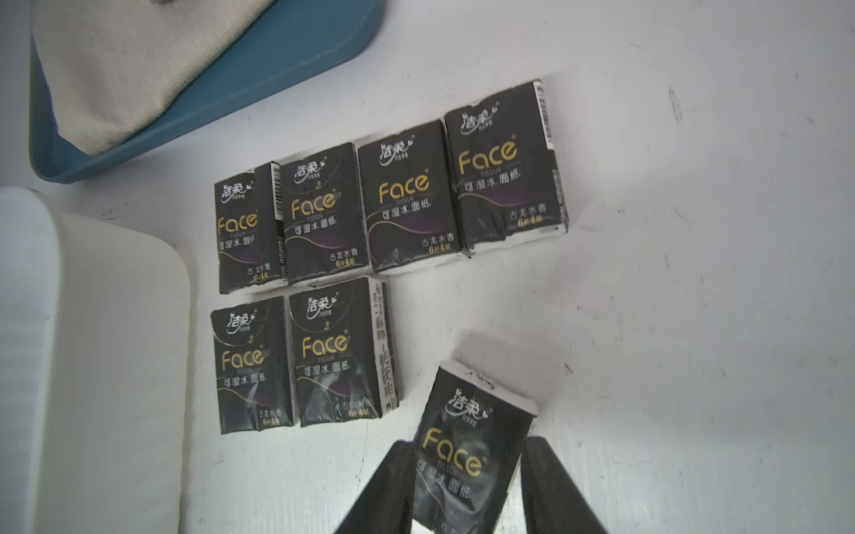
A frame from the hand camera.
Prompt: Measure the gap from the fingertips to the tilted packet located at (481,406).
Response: 1.2in.

